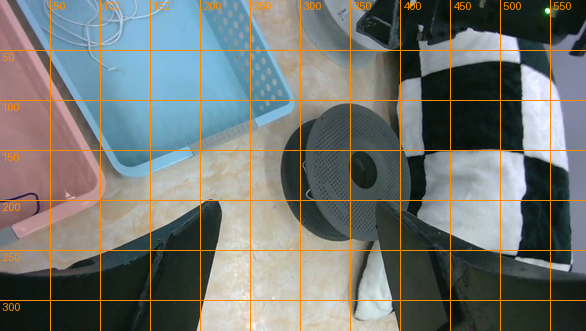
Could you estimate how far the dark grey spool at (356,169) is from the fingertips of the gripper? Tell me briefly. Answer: 31.3 cm.
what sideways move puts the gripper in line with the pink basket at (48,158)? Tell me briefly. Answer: Maybe 24.4 cm left.
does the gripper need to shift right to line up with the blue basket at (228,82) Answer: nope
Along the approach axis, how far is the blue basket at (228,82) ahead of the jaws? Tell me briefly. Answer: Approximately 27.3 cm.
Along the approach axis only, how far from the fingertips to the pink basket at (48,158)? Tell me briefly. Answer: Roughly 10.9 cm.
